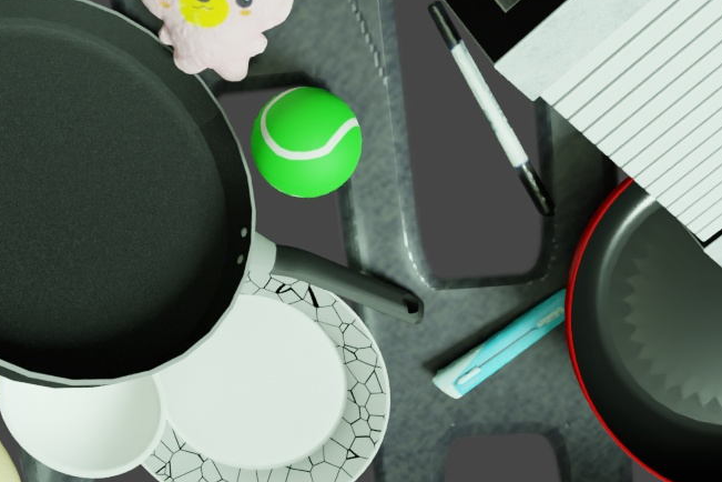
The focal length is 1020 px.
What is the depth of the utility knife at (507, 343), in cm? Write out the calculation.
Edge pixels: (440, 390), (565, 306)
True size across the line of sight ≈ 9.6 cm
Apparent size = sqrt((565 - 440)^2 + (390 - 306)^2) = 151 px
Distance = focal length * true size / apparent size = 1020 * 9.6 / 151 = 64.8 cm
